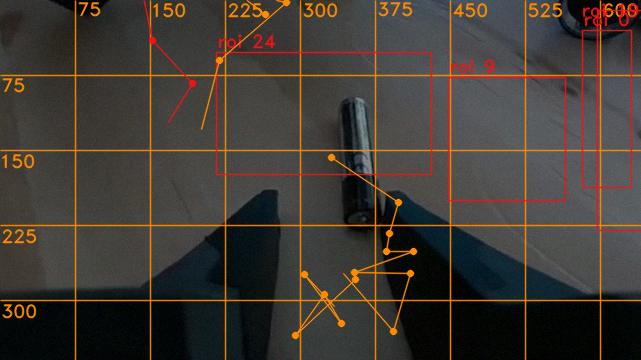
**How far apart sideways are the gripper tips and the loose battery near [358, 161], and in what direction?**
0.5 centimetres to the right.

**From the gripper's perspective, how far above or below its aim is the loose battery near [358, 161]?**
1.3 centimetres up.

